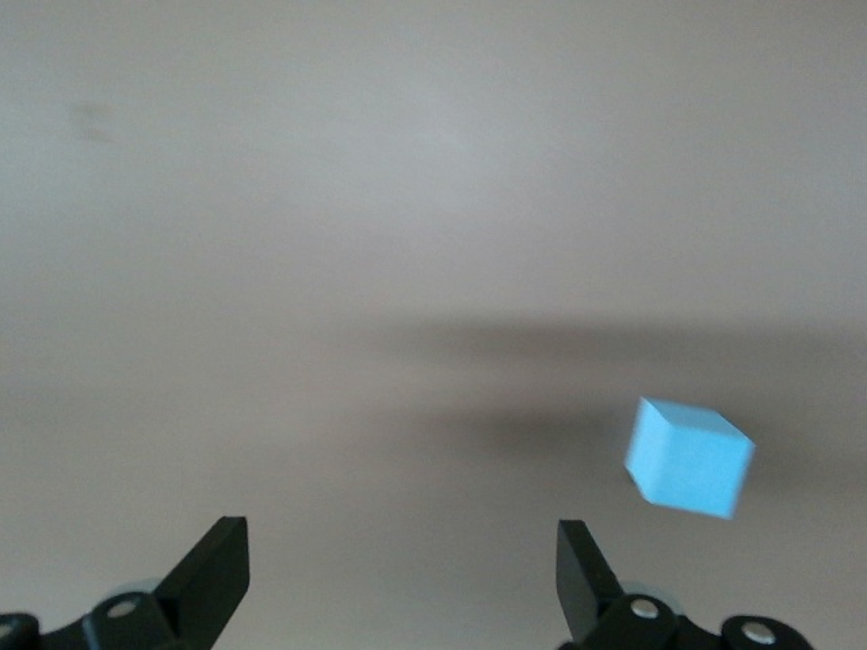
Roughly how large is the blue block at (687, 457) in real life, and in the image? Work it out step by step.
Physical span: about 8.7 cm
Edges: (629, 444), (747, 472)
Span in the image = sqrt((747 - 629)^2 + (472 - 444)^2) = 121 px
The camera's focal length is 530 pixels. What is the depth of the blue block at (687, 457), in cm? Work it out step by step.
Distance from the camera = focal length * physical span / span in the image = 530 * 8.7 / 121 = 38.1 cm
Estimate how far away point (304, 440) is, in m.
0.454
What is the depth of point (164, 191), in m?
0.415
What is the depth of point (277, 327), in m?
0.433
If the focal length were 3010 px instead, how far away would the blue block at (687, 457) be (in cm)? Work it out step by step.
Distance from the camera = focal length * physical span / span in the image = 3010 * 8.7 / 121 = 216.4 cm
